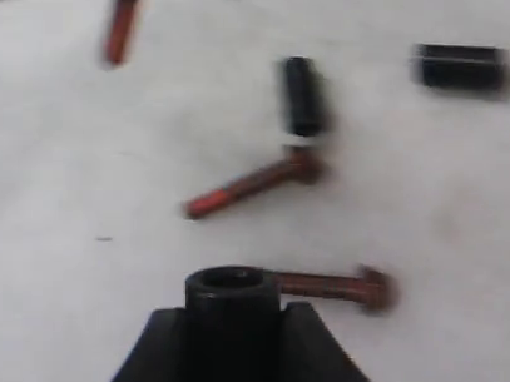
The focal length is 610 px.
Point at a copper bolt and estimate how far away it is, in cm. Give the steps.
Pixel: (302, 165)
Endpoints: (192, 199), (319, 160)
Size in pixels = sqrt((319 - 192)^2 + (199 - 160)^2) = 133 px
True size ≈ 7.0 cm
Distance = focal length * true size / size in pixels = 610 * 7.0 / 133 = 32.1 cm
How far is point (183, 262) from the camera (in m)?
0.32
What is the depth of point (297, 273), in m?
0.28
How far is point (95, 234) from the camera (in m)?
0.35
